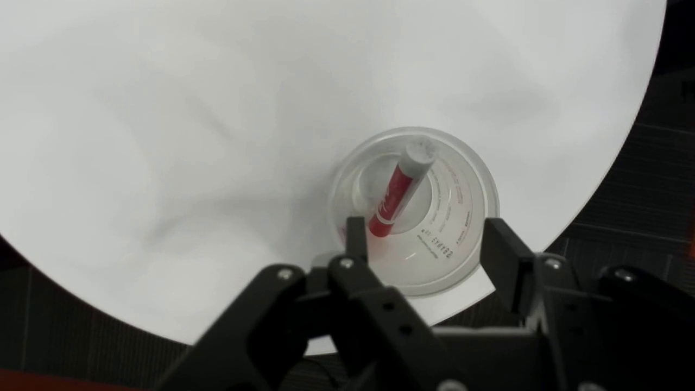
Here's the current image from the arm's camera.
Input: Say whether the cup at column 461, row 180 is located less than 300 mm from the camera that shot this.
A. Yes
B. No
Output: A
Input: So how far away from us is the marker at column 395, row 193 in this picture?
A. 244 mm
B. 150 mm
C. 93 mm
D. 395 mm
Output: A
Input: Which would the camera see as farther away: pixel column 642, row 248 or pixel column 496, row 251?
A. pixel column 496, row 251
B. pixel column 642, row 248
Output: B
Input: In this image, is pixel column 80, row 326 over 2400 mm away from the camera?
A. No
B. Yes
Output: A
